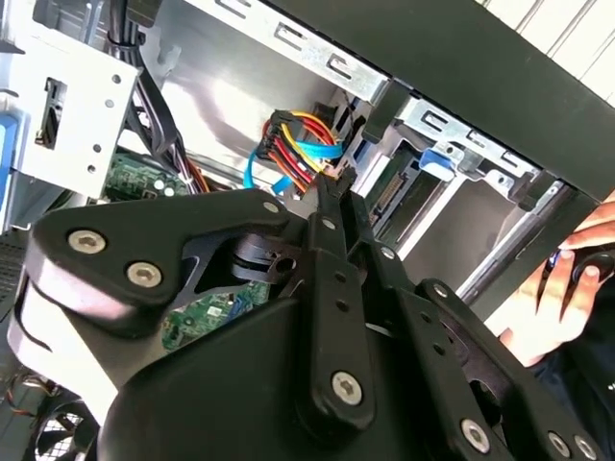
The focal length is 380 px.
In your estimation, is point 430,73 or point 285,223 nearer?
point 285,223

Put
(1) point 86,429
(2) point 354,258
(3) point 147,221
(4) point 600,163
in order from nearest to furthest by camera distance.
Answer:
(3) point 147,221 < (2) point 354,258 < (4) point 600,163 < (1) point 86,429

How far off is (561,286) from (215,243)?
426 mm

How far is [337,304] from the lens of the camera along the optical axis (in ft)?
0.277

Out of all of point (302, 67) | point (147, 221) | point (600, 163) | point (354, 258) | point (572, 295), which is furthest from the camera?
point (572, 295)

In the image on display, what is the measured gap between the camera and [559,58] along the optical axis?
0.325 meters

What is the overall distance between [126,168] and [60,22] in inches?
4.24

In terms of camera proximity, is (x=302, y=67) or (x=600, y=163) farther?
(x=302, y=67)

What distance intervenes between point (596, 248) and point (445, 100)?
35.2cm

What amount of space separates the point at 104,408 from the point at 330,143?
19.1 cm

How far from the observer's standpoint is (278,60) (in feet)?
0.969

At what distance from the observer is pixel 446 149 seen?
0.179 meters

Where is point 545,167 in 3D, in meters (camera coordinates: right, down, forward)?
(0.111, -0.028, 0.175)

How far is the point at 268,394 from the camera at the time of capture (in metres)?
0.065

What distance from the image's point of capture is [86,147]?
0.153 meters

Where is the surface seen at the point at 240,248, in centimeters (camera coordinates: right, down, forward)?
(-1.9, 0.6, 11.0)

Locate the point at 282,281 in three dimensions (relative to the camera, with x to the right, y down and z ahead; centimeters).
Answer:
(-0.7, 1.6, 11.7)

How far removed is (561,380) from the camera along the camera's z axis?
665 millimetres

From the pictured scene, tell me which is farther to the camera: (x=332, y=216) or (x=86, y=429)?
(x=86, y=429)

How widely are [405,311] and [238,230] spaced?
47 mm

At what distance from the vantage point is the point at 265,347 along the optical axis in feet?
0.241

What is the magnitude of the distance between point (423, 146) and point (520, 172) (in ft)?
0.157

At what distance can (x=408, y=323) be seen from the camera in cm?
8.9
